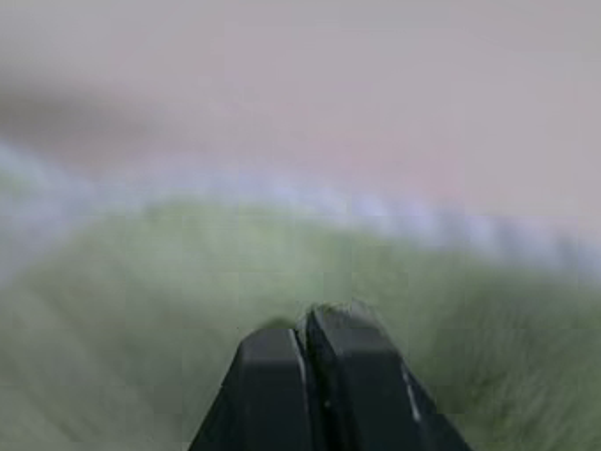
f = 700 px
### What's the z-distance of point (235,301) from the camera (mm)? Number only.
110

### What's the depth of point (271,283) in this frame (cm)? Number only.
11.1

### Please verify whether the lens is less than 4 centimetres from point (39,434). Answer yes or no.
no

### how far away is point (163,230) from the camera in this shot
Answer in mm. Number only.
117

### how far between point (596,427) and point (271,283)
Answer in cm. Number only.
5.0

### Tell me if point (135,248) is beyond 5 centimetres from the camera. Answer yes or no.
yes

